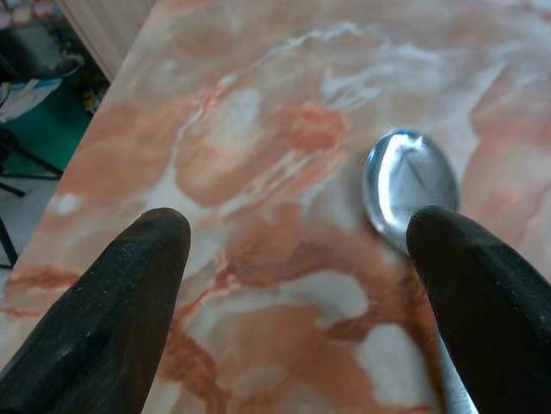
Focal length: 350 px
- point x=72, y=210 vs point x=342, y=330 nearer camera: Point x=342, y=330.
- Euclidean distance point x=342, y=330 to point x=233, y=342: 0.043 metres.
- camera depth of point x=435, y=147: 0.150 metres.
- camera proximity point x=233, y=342 vs point x=227, y=198: Point x=233, y=342.
- point x=368, y=209 z-depth: 0.151 metres.
- point x=202, y=291 depth (from camera): 0.153 metres.
